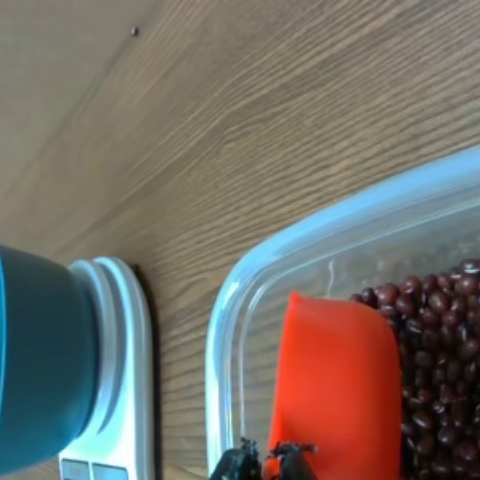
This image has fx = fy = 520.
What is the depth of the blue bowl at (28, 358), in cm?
34.0
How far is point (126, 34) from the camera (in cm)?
47.9
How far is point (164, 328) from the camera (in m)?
0.370
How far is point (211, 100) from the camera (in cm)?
34.9
